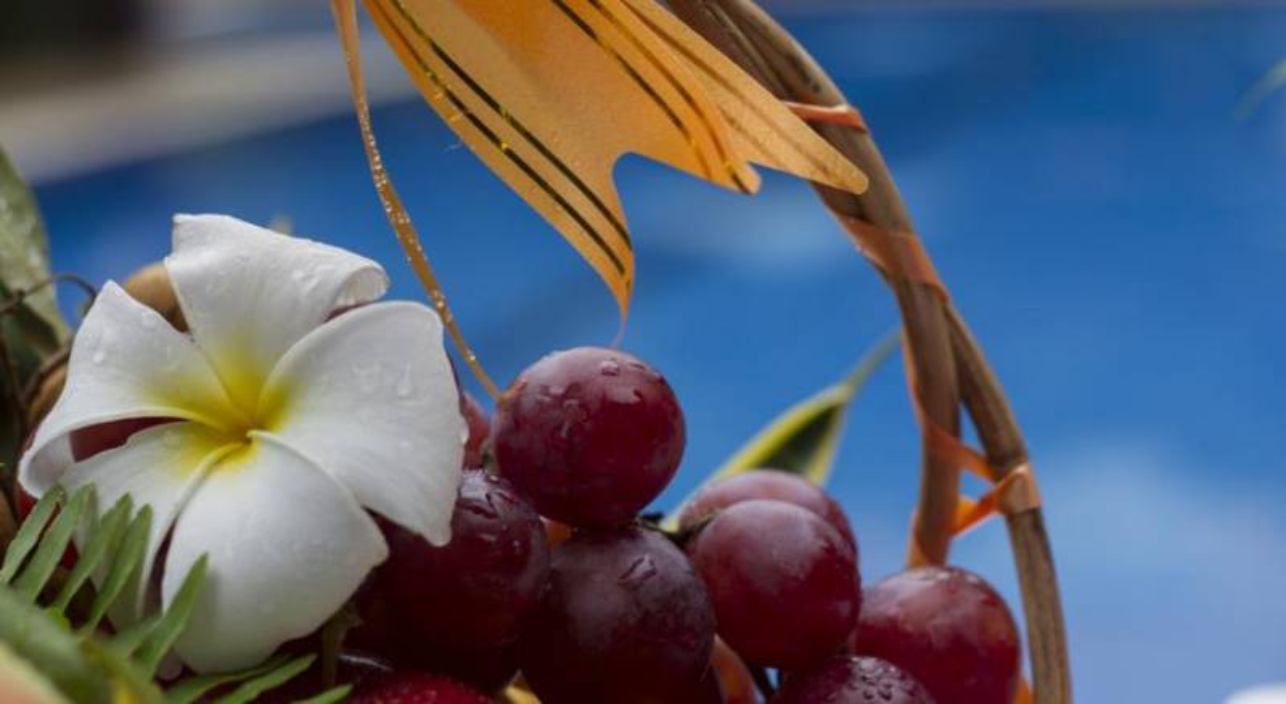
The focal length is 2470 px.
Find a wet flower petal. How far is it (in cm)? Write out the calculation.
Position in the image: (378, 412)
Opposite edges: (323, 325), (449, 537)
Size in pixels = √((449 - 323)² + (537 - 325)²) = 247 px
Actual size ≈ 3.4 cm
Depth = focal length × actual size / size in pixels = 2470 × 3.4 / 247 = 34.0 cm
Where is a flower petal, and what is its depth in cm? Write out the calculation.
Position in the image: (267, 555)
Opposite edges: (193, 667), (320, 470)
Size in pixels = √((320 - 193)² + (667 - 470)²) = 234 px
Actual size ≈ 3.1 cm
Depth = focal length × actual size / size in pixels = 2470 × 3.1 / 234 = 32.7 cm
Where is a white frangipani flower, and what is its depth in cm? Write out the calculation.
Position in the image: (261, 431)
Opposite edges: (241, 222), (280, 643)
Size in pixels = √((280 - 241)² + (643 - 222)²) = 423 px
Actual size ≈ 5.9 cm
Depth = focal length × actual size / size in pixels = 2470 × 5.9 / 423 = 34.5 cm
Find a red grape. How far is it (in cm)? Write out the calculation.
Position in the image: (462, 585)
Opposite edges: (412, 663), (520, 497)
Size in pixels = √((520 - 412)² + (663 - 497)²) = 198 px
Actual size ≈ 2.8 cm
Depth = focal length × actual size / size in pixels = 2470 × 2.8 / 198 = 34.9 cm
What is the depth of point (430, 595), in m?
0.352
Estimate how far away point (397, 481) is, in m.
0.334
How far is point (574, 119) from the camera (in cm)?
39.1
